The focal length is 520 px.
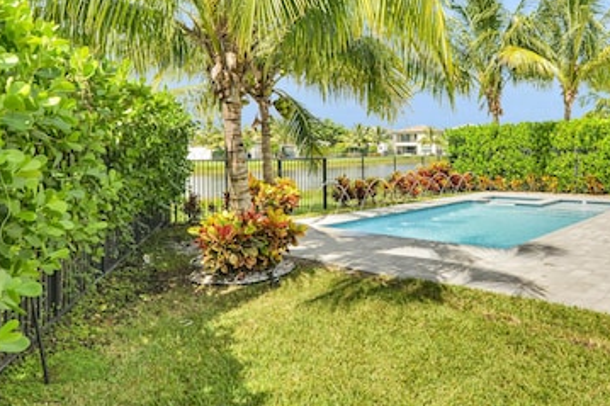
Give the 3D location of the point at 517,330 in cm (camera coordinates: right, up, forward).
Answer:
(206, -123, 492)

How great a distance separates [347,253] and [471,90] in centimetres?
1313

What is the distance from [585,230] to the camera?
32.4 feet

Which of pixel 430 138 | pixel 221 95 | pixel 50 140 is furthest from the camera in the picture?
pixel 430 138

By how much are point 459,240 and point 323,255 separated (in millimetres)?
4678

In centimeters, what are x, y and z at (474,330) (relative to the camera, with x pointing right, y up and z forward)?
(166, -123, 499)

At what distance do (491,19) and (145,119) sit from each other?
639 inches

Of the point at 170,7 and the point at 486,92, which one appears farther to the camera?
the point at 486,92

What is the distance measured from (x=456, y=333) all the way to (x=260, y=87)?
8.23 m

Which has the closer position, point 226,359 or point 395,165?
point 226,359

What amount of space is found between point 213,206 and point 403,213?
201 inches

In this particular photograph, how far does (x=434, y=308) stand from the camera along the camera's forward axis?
18.7 ft

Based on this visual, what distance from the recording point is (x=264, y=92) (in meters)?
12.0

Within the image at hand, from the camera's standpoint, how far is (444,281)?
6737 mm

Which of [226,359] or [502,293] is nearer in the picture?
[226,359]

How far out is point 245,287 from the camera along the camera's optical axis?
23.4ft

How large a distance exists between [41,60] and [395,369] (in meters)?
3.32

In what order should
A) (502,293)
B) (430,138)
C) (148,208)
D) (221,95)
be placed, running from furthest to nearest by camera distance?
1. (430,138)
2. (148,208)
3. (221,95)
4. (502,293)

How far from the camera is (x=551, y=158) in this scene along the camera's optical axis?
16794 millimetres

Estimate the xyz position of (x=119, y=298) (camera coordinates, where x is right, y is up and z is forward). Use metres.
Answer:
(-2.14, -1.10, 6.82)

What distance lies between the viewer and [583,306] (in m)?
5.44

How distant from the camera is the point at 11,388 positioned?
14.4 ft

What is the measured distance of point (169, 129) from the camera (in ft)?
29.6
